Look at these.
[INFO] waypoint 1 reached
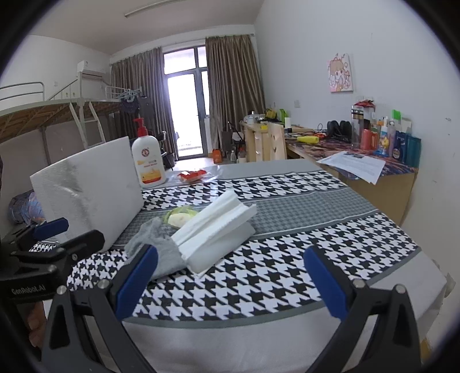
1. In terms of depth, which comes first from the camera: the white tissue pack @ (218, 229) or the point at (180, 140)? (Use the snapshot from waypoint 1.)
the white tissue pack @ (218, 229)
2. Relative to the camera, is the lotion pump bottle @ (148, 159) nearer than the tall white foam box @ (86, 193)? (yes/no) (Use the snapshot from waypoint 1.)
no
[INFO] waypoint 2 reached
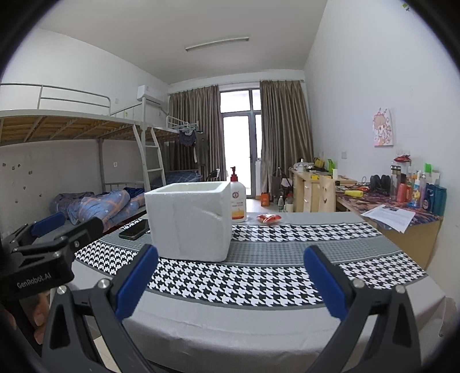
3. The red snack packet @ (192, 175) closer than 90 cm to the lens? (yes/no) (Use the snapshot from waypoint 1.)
yes
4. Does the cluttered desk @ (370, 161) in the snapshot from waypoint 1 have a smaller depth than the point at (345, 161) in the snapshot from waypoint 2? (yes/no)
yes
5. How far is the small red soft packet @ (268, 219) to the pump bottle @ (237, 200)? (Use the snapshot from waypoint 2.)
12.2 cm
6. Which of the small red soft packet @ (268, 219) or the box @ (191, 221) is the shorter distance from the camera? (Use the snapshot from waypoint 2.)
the box
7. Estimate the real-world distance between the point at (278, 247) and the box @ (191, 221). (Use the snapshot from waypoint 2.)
23.2 cm
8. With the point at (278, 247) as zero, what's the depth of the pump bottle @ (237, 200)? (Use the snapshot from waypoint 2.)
17.3 cm
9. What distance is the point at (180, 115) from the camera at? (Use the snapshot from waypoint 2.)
391.2 cm
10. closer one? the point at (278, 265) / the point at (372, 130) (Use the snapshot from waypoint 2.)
the point at (278, 265)
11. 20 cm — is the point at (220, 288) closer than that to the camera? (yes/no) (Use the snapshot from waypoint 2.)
no
